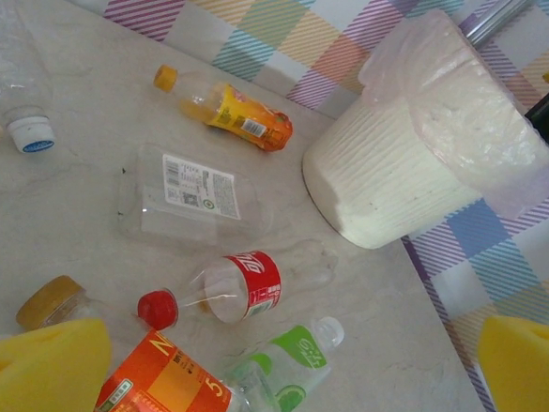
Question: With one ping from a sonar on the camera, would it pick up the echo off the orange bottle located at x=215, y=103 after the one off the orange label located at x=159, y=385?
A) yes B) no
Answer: A) yes

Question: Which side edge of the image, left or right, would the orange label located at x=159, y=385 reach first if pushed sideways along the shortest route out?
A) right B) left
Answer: B) left

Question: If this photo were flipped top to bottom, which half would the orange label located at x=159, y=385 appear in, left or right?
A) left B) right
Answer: A) left

